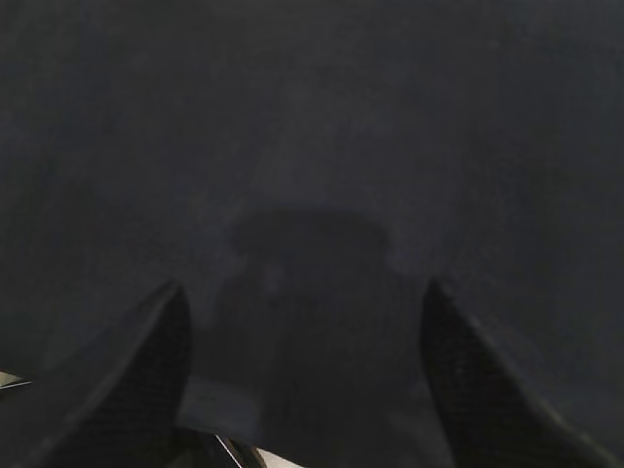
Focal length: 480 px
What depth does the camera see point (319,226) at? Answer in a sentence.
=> The camera is separated from point (319,226) by 254 mm.
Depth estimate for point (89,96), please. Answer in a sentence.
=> Relative to the camera, point (89,96) sits at a depth of 288 mm.
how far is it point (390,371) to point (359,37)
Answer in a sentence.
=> The Euclidean distance from point (390,371) to point (359,37) measures 200 mm.
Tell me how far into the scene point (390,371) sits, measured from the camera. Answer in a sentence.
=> The distance between the camera and point (390,371) comes out to 226 mm.
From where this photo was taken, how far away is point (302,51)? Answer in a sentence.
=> The range from the camera to point (302,51) is 298 mm.
